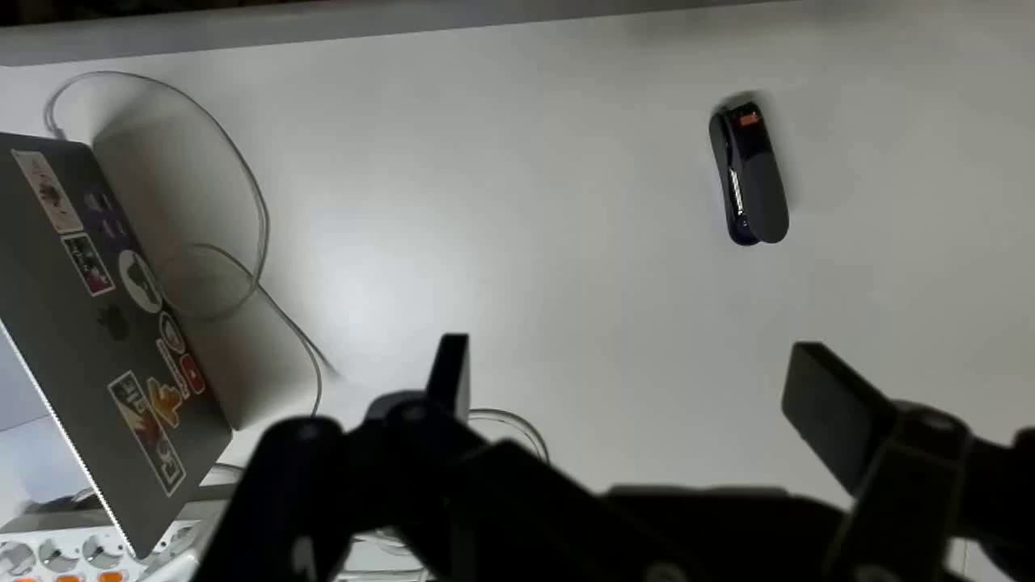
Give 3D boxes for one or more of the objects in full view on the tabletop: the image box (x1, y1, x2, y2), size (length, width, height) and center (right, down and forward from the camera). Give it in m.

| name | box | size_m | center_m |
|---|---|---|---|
| black stapler | [709, 101, 789, 246] | [0.125, 0.046, 0.050] | [0.207, -0.107, 0.543] |

